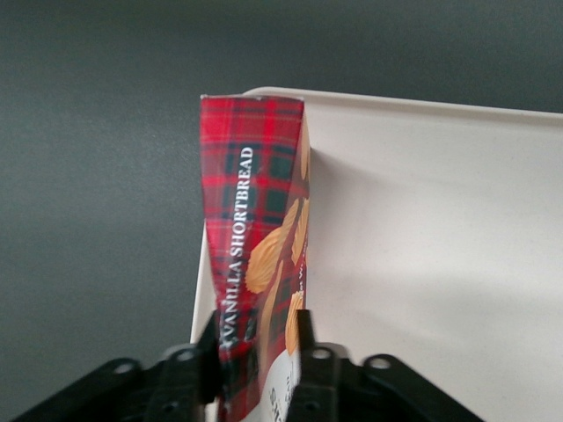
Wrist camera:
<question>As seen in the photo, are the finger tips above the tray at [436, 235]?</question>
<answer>No</answer>
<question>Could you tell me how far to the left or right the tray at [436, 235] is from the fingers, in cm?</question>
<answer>11 cm to the right</answer>
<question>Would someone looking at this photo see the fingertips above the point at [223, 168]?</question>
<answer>No</answer>
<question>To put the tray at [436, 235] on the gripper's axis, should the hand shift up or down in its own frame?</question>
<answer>Up</answer>
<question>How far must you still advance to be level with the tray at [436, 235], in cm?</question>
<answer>Roughly 6 cm</answer>
